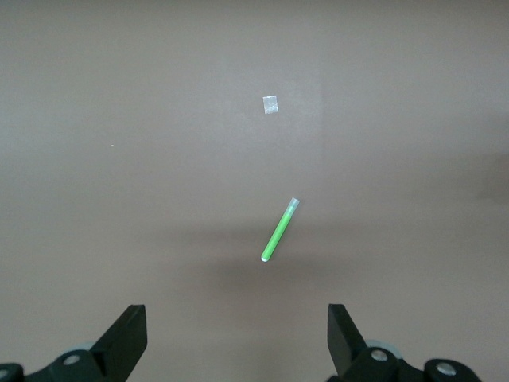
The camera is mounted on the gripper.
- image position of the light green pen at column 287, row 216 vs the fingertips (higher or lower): higher
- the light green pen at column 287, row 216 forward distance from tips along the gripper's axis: 0.40m
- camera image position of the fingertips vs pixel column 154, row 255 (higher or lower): lower
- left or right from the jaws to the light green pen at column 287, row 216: right
